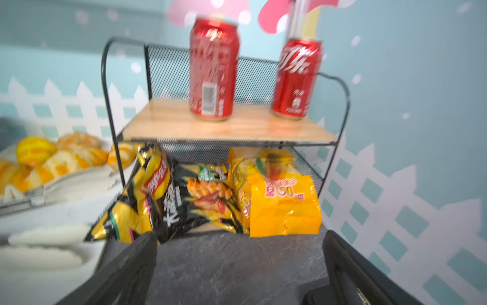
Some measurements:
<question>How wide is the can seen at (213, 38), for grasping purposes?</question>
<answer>~6.0 cm</answer>
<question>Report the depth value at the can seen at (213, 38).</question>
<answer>~19.5 cm</answer>
